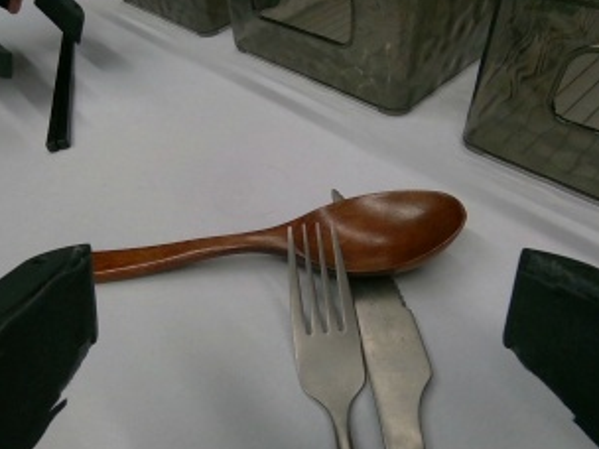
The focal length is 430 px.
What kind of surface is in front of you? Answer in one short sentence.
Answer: It is a plain, smooth white surface.
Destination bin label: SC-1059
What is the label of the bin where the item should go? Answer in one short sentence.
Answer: The item should go in the bin labelled SC-1059.
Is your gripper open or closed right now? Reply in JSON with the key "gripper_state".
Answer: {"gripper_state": "open"}
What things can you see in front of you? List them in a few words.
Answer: Wooden spoon, metal fork, metal knife, clear dark bins
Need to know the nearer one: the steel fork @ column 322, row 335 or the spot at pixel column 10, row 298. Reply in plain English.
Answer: The spot at pixel column 10, row 298 is nearer the lens.
